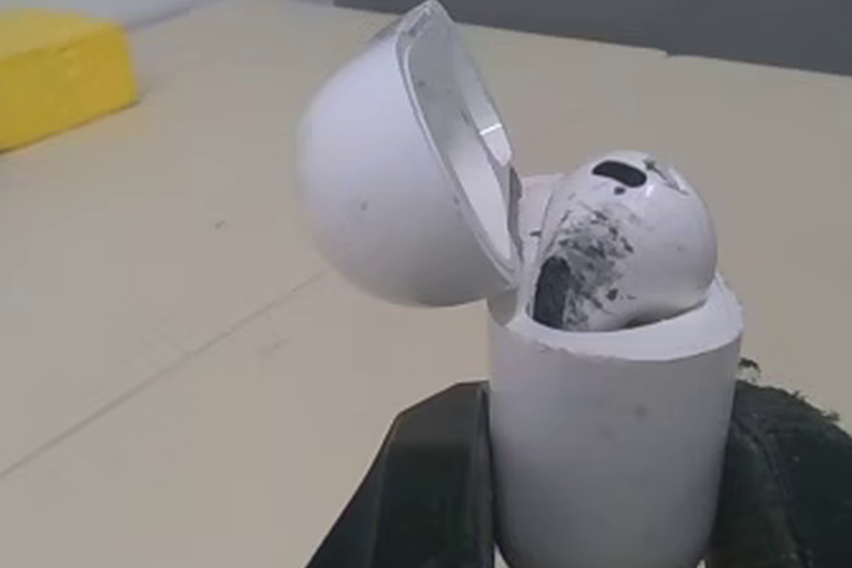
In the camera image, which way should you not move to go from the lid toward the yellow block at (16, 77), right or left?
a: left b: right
b
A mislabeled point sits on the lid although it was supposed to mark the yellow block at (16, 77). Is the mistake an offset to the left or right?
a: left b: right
b
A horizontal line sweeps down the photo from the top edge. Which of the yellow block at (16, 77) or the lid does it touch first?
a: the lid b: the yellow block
b
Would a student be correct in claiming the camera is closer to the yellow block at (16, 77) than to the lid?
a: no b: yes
a
